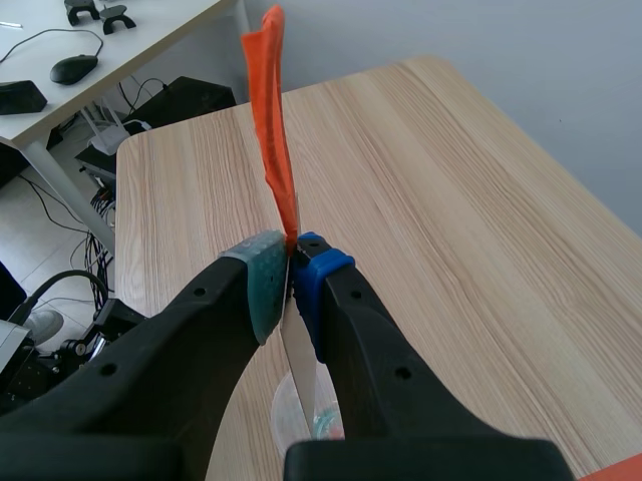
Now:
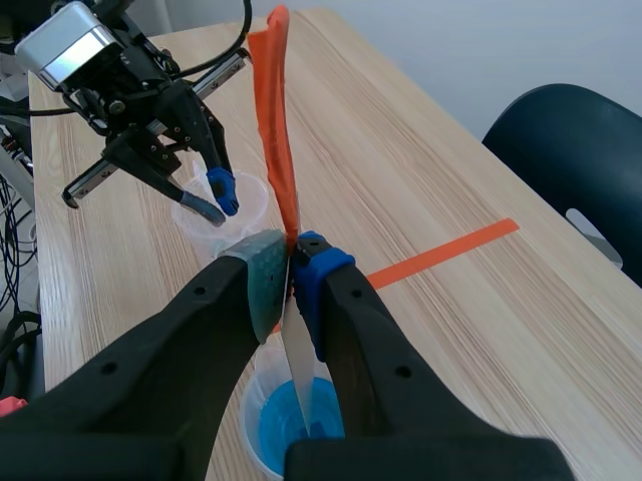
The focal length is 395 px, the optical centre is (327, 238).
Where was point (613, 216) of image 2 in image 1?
out of view
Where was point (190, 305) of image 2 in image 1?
on the gripper
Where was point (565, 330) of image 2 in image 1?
out of view
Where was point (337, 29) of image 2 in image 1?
[454, 89]
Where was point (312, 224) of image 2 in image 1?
hidden
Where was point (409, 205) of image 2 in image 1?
[577, 376]
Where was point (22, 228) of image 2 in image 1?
[113, 271]
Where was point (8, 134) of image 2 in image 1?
[102, 186]
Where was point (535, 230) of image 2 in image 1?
out of view
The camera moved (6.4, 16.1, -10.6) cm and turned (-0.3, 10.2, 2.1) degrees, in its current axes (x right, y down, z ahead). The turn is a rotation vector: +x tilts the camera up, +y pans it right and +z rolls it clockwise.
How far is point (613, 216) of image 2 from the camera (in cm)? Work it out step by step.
In image 1: out of view, so can't triangulate
Depth by eye: about 49.6 cm
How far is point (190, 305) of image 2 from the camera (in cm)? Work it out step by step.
In image 1: it moves with the camera, so can't triangulate
Depth by eye: about 8.1 cm
